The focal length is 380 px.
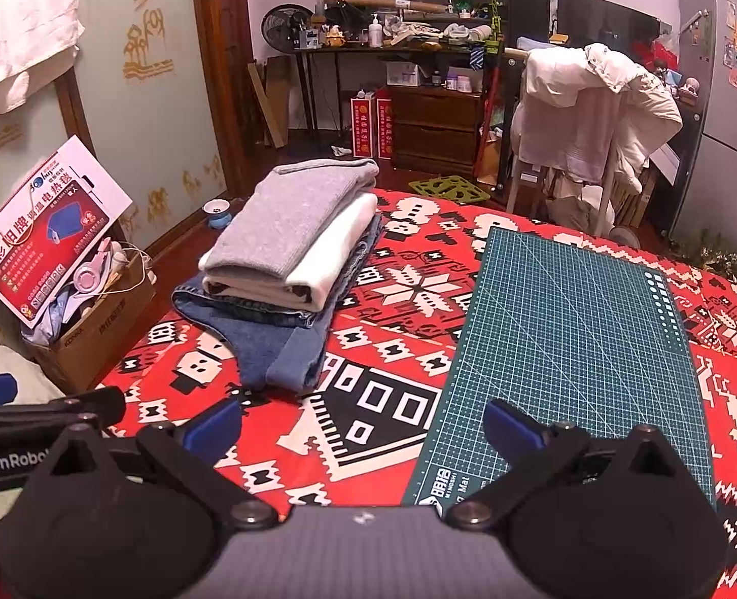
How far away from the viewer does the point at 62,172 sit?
2.744 ft

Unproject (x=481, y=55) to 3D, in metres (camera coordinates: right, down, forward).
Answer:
(0.549, -1.186, 1.492)

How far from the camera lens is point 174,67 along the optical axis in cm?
123.6

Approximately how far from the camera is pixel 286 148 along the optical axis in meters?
2.459

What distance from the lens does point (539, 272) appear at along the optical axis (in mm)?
460

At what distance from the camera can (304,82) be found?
2119mm

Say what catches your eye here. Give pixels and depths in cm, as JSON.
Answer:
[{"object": "worktop", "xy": [376, 464], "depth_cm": 27.5}, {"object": "grey sweater", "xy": [295, 221], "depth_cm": 37.8}, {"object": "green mat", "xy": [579, 332], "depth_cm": 37.3}, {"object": "cream garment", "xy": [336, 261], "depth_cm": 38.0}]

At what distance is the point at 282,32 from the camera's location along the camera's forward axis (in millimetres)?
1916

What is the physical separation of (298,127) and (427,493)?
107.24 inches

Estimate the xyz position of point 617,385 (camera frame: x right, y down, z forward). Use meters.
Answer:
(0.253, 0.085, 0.314)

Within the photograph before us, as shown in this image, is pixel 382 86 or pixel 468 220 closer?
pixel 468 220

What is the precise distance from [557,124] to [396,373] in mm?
1034

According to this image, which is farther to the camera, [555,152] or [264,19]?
[264,19]

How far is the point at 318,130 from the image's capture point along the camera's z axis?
247.9cm

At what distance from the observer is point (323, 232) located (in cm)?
40.3

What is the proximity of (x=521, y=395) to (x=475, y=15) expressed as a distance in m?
2.082

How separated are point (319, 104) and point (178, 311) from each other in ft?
7.895
